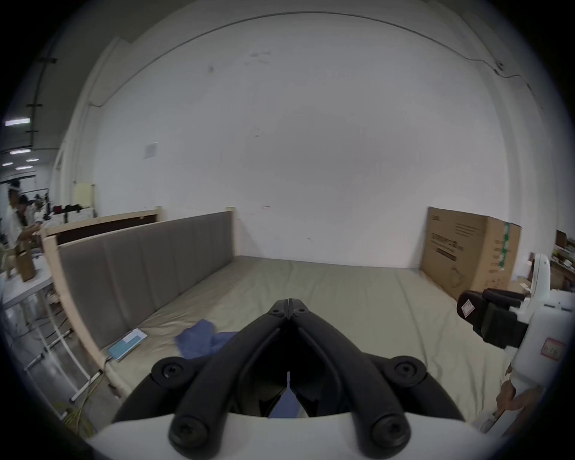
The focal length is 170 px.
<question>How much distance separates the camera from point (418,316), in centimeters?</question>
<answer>54.7 centimeters from the camera.</answer>
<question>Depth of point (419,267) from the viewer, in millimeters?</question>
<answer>1096 millimeters from the camera.</answer>
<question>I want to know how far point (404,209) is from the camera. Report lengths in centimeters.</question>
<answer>Depth: 105.9 centimeters.</answer>
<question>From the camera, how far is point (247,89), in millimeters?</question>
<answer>1078 millimeters or so.</answer>
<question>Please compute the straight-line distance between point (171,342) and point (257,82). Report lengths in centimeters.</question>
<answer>About 174.4 centimeters, straight-line.</answer>
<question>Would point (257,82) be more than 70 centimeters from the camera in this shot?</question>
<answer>Yes</answer>
